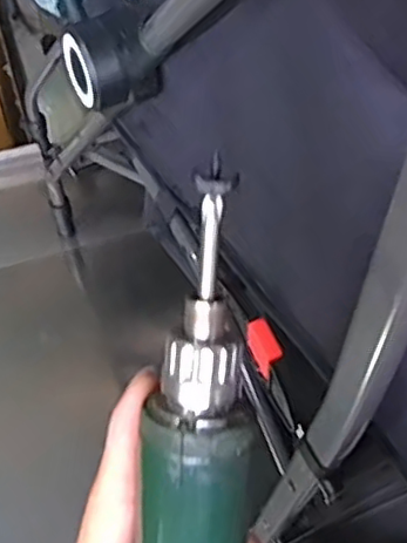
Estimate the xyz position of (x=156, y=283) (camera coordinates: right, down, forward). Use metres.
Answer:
(-0.075, 0.020, 1.140)

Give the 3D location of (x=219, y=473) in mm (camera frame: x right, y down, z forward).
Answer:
(5, 64, 225)

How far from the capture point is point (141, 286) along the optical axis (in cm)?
112.7

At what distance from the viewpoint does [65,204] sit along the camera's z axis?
0.988m

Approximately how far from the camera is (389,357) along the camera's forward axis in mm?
315

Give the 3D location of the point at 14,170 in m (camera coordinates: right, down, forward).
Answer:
(-0.293, -0.154, 1.123)

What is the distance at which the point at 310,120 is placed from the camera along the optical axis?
1.209 feet

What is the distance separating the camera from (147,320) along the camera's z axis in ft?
3.693

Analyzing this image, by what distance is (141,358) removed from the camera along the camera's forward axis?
3.626 ft

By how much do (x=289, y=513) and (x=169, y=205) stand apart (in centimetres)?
29.6

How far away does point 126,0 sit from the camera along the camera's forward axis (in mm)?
712

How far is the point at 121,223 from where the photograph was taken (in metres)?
1.149

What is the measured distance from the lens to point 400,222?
0.273 m
